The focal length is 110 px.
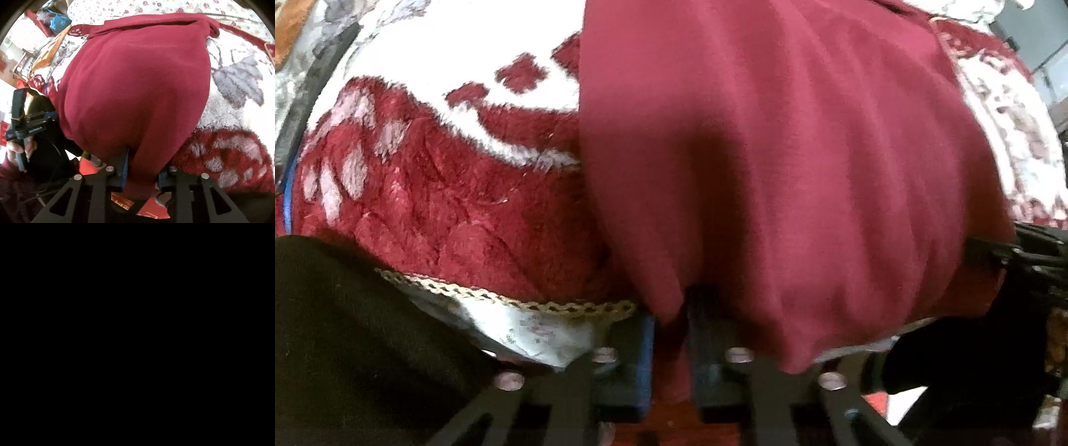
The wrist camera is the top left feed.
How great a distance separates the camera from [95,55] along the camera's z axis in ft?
0.572

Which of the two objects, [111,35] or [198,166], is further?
[111,35]

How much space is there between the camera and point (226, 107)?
0.087 metres

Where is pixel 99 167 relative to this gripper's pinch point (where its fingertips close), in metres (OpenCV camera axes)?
(-0.222, 0.226, 0.405)

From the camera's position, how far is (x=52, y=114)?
206mm

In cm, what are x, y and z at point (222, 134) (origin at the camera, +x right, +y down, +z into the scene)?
(8.9, 1.3, 8.6)

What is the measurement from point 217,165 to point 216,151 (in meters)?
0.016

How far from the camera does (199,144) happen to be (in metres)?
0.096

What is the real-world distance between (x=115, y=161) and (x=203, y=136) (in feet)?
0.298

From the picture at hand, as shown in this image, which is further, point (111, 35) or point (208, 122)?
point (111, 35)

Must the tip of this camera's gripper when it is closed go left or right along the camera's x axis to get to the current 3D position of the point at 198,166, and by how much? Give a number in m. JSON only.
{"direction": "right", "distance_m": 0.063}

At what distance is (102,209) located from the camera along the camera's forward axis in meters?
0.039

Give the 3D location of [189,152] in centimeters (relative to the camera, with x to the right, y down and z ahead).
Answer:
(5.3, 3.2, 9.9)

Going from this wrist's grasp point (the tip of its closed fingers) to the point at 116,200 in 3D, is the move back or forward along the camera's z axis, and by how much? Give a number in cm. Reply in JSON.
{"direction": "forward", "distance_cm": 31.4}

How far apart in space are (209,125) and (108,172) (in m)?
0.106

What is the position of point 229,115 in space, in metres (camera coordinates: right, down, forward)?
(0.100, -0.006, 0.084)

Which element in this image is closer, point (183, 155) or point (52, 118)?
point (183, 155)

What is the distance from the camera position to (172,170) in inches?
2.96

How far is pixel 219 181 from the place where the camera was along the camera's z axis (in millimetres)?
77

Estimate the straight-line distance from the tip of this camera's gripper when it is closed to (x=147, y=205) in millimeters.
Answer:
480

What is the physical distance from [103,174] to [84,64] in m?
0.208

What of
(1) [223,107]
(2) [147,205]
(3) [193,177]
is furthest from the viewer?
(2) [147,205]

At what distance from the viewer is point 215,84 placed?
0.098m

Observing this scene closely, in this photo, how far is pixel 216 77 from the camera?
0.099 meters

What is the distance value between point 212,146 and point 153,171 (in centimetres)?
6.7

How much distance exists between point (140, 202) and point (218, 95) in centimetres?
43.0

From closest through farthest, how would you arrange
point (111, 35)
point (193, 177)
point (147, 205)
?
point (193, 177), point (111, 35), point (147, 205)
